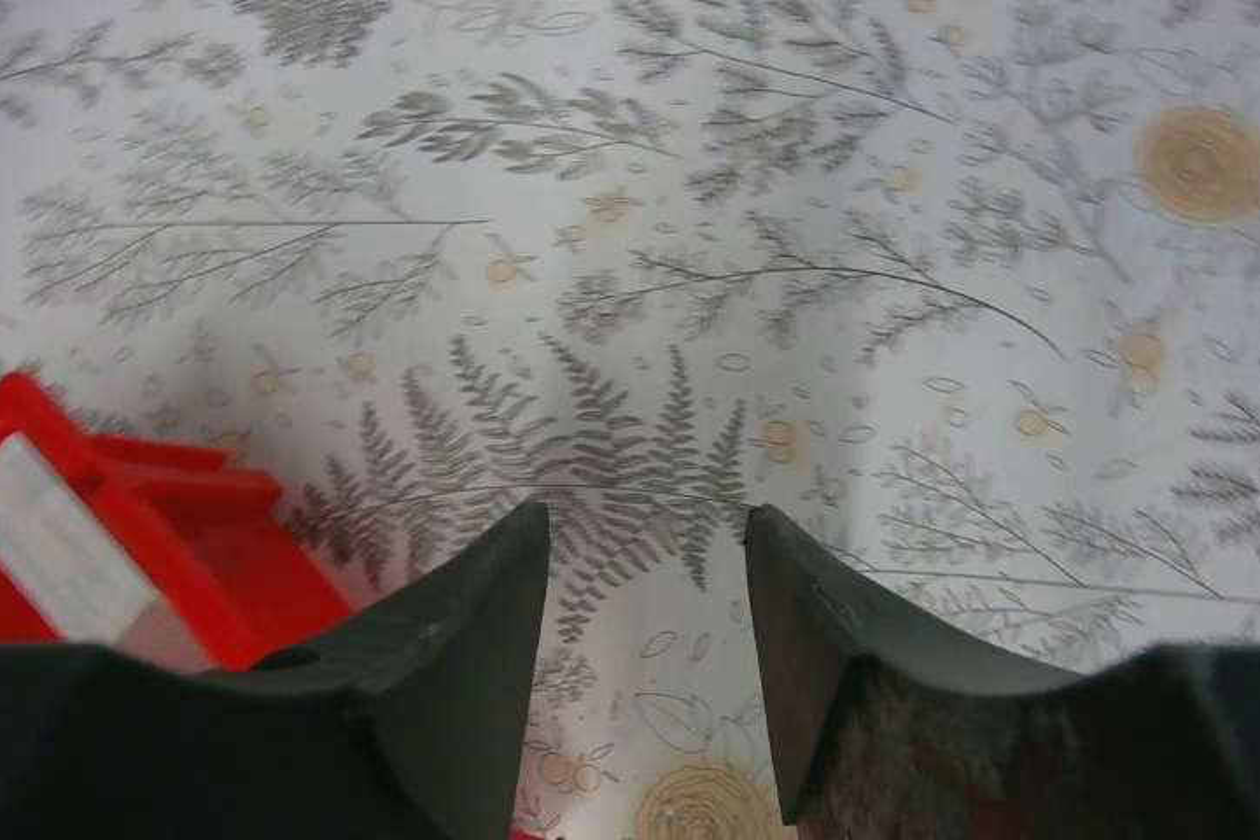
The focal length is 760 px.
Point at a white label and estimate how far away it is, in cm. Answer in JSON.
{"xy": [32, 524], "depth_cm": 17.0}
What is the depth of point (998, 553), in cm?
23.2
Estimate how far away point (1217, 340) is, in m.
0.236
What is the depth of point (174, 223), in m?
0.264
